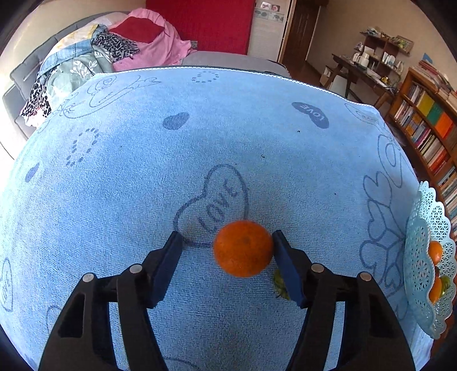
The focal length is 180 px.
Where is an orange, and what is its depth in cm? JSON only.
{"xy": [243, 245], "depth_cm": 10.1}
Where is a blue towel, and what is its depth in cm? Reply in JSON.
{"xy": [143, 155], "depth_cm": 16.7}
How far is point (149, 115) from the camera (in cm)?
20.4
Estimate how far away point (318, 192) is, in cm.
16.4
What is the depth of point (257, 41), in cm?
215.7
